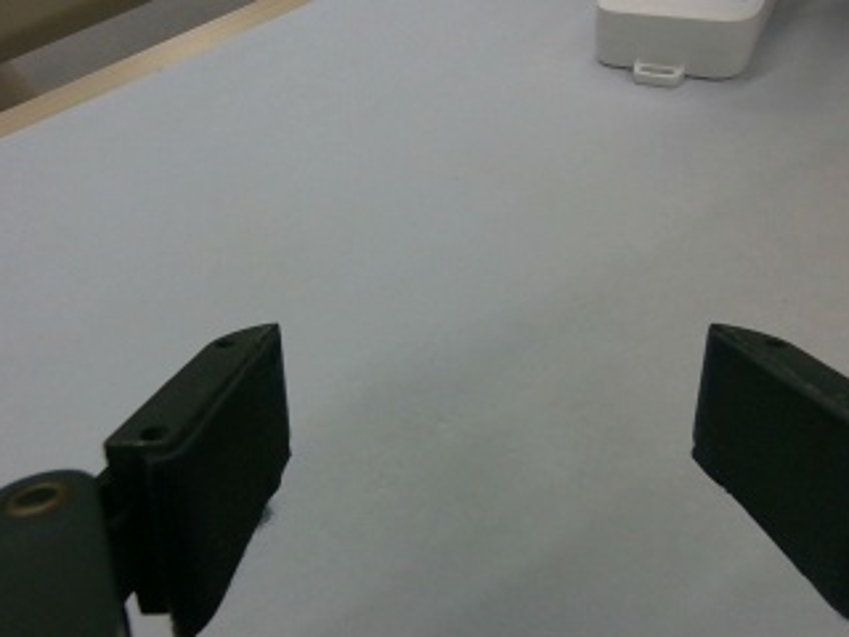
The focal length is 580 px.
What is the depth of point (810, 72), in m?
0.250
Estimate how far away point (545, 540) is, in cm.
15.2
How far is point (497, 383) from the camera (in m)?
0.184
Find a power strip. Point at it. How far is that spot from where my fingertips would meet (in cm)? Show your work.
Where the fingertips would meet: pixel (500, 351), depth ≈ 11.2 cm
Power strip: pixel (680, 35), depth ≈ 24.9 cm
Ahead = object depth − fingertip depth = 24.9 − 11.2 = 13.7 cm
Right of the fingertips ≈ 9.2 cm
Down from the fingertips ≈ -13.0 cm
Distance = √(ahead² + right² + down²) = √(13.7² + 9.2² + (-13.0)²) = 21.0 cm
